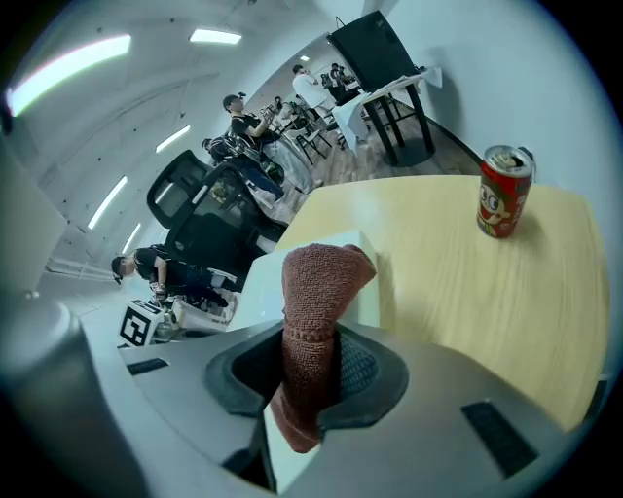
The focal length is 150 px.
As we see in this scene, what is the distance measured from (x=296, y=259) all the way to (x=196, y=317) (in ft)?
4.543

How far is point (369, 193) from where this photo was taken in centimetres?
27.5

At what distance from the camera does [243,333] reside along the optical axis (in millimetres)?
74

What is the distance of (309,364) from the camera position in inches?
2.75

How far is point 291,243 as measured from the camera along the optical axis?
0.362m

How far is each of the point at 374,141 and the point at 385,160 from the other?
706 millimetres

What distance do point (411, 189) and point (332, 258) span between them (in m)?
0.228

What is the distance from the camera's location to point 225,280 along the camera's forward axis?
83.3 centimetres

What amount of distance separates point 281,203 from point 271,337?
2.742 metres

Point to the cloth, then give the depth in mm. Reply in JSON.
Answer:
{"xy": [317, 293], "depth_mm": 77}

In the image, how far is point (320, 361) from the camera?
0.070 metres

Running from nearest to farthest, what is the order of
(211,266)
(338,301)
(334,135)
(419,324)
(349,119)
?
1. (338,301)
2. (419,324)
3. (211,266)
4. (349,119)
5. (334,135)

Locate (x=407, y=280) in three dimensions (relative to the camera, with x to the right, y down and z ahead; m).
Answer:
(0.116, 0.042, 0.155)

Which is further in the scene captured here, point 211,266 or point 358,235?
point 211,266

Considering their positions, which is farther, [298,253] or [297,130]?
[297,130]

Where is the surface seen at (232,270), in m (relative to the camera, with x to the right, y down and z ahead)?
(-0.403, 0.130, 0.705)

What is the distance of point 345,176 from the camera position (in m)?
1.766

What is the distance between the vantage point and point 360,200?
28.1 cm
